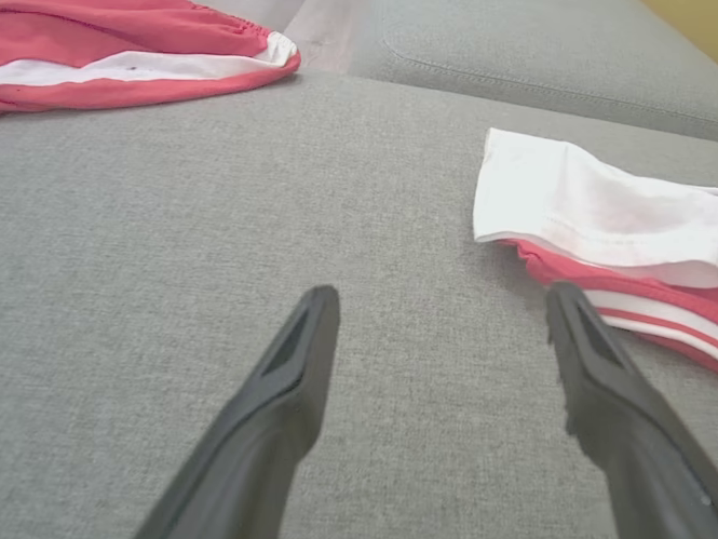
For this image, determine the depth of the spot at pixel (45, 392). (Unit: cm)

19.3

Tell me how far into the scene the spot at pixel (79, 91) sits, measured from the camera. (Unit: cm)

33.5

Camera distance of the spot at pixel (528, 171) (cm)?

25.4

